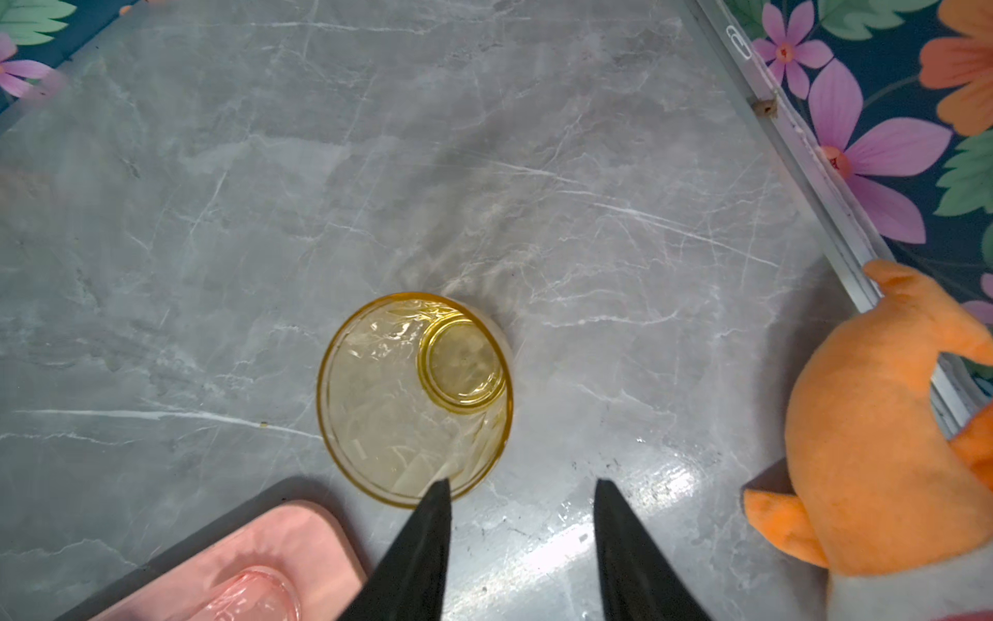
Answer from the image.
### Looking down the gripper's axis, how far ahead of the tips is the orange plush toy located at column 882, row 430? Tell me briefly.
56 mm ahead.

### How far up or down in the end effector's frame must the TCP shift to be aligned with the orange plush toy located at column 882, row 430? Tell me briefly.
Move 37 mm down.

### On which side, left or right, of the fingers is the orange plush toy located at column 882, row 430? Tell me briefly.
From what I can see, right.

